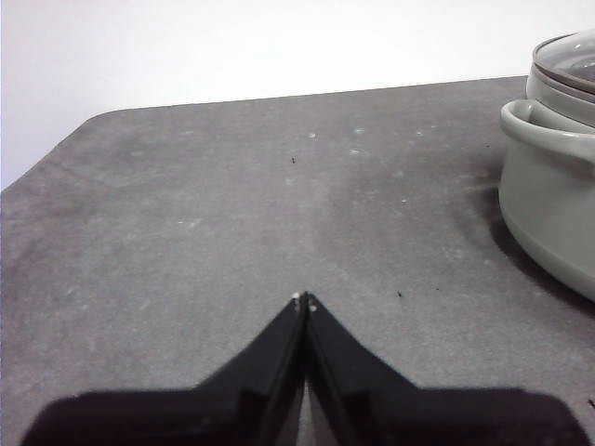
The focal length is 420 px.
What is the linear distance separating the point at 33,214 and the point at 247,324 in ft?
1.00

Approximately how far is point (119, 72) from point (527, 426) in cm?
79.6

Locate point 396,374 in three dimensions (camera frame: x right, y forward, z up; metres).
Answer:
(0.018, 0.083, -0.030)

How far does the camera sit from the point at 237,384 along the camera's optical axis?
80 millimetres

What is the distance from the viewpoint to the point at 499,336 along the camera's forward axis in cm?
26.8

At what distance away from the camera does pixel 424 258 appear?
340 mm

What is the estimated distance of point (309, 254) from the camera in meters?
0.36

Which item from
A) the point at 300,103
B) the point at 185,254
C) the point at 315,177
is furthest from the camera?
the point at 300,103

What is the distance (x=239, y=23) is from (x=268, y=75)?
0.09m

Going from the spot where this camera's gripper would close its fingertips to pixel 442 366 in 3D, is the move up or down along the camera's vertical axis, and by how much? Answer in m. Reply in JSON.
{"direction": "down", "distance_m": 0.059}

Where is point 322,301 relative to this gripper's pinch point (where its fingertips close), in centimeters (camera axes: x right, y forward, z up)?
(1.3, 17.3, -3.0)

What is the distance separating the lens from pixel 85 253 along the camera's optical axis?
0.38 m

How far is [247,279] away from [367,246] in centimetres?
10.5

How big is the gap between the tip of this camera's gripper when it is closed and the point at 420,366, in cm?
15.2

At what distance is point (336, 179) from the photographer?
1.538ft

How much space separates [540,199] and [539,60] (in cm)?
9.2

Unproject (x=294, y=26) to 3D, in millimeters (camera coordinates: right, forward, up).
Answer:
(-17, 698, 325)

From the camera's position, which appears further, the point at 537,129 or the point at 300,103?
the point at 300,103

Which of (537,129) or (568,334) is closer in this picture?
(537,129)

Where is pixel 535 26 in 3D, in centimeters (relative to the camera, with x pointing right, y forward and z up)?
(39.8, 72.8, 33.9)

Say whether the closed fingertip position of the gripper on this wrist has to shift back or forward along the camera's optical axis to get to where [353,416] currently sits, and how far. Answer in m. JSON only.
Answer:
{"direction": "back", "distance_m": 0.067}

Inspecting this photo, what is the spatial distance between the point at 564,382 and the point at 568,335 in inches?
1.49

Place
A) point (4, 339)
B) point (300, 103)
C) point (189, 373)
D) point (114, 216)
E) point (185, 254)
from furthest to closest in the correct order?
point (300, 103) > point (114, 216) > point (185, 254) > point (4, 339) > point (189, 373)

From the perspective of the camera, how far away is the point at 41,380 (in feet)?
0.88

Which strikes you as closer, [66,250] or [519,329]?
[519,329]

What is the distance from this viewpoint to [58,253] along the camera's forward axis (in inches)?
15.18

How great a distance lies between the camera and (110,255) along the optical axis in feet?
1.23
